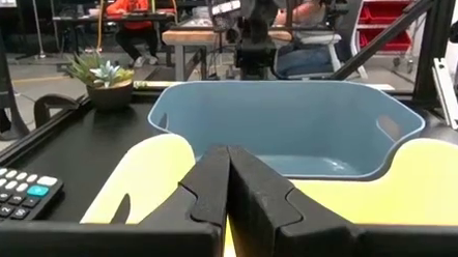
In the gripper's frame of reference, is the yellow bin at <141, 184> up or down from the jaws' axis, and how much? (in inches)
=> down by 4.2
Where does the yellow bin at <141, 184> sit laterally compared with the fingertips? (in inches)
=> left by 2.2
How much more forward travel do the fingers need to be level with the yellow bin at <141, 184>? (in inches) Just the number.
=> 5.8
